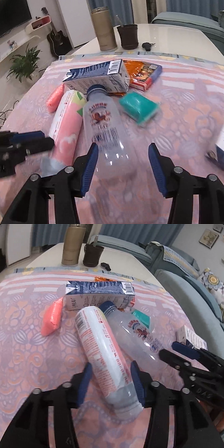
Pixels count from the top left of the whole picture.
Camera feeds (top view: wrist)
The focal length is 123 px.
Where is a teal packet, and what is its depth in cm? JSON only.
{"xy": [138, 107], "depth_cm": 18.4}
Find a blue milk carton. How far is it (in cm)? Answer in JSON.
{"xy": [97, 77], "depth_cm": 20.3}
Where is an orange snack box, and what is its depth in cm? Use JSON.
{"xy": [144, 73], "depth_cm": 25.2}
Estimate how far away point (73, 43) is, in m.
1.714
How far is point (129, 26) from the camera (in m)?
0.368
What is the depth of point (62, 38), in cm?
159.1
